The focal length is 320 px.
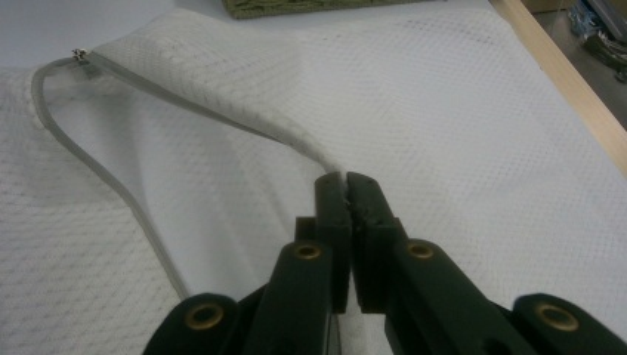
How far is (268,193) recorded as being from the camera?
217 millimetres

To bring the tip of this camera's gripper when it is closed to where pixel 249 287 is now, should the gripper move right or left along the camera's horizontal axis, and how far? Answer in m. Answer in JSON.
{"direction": "left", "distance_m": 0.047}

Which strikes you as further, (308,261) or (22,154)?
(22,154)

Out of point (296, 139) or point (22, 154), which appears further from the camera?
point (22, 154)

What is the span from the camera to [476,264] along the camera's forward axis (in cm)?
23.3

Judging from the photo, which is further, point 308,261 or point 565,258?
point 565,258

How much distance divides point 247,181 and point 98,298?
0.345 ft

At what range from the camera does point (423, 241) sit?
0.07 meters

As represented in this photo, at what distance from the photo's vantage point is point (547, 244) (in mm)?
253

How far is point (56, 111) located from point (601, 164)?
1.449 ft

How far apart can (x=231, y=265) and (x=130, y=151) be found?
0.325 feet

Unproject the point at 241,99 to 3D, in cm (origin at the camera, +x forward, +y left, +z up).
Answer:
(13.2, 2.9, 3.2)

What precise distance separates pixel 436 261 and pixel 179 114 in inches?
8.21

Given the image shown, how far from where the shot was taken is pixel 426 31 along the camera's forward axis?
322mm

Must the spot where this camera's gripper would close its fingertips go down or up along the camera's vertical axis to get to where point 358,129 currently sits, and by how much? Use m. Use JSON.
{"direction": "up", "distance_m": 0.045}

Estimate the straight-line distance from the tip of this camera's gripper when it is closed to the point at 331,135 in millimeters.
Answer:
142

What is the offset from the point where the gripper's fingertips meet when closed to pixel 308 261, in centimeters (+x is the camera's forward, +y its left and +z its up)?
(-4.4, 1.0, -1.1)

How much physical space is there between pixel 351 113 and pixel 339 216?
19.0 cm

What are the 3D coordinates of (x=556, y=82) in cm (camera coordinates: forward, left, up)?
(34.3, -26.2, 10.3)

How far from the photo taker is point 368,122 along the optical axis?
262 millimetres

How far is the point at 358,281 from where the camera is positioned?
8.1cm

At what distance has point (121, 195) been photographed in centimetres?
19.5

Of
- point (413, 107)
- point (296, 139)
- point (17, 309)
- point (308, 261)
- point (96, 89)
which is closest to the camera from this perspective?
point (308, 261)

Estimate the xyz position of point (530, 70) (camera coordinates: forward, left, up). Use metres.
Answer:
(0.328, -0.224, 0.110)

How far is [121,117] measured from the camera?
21.5 cm

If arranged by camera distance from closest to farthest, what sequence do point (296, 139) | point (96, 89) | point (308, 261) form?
point (308, 261) → point (296, 139) → point (96, 89)

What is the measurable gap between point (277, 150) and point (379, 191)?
144mm
